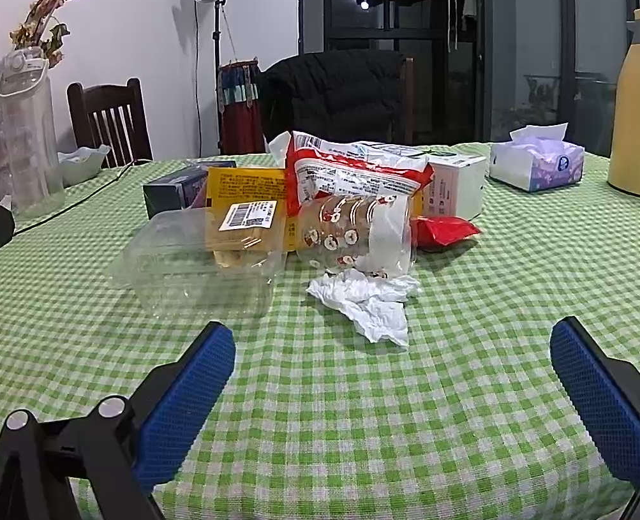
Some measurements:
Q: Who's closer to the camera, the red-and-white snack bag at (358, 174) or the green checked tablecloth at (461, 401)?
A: The green checked tablecloth
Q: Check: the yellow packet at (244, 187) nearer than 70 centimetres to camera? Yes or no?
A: Yes
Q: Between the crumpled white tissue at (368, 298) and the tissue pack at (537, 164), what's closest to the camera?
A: The crumpled white tissue
